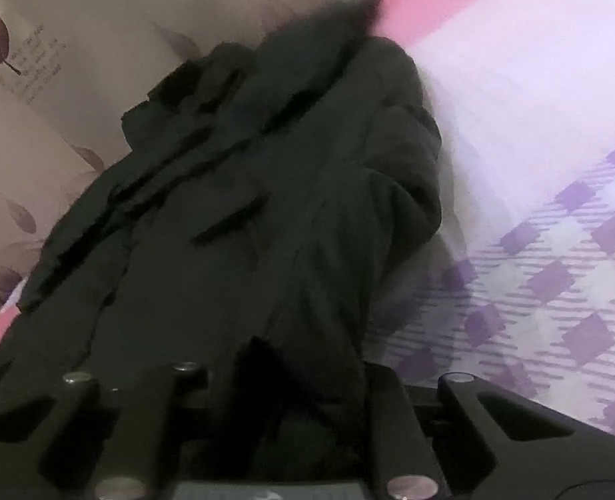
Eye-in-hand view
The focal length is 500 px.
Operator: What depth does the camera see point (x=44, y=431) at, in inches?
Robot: About 2.5 inches.
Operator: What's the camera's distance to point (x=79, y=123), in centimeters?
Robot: About 74.8 centimeters.
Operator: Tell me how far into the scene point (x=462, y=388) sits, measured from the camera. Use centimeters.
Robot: About 8.6 centimeters.
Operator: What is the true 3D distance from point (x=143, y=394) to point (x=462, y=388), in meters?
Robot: About 0.058 meters.
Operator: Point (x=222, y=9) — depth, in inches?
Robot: About 25.7 inches.
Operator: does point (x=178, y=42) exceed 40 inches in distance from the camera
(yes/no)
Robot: No.
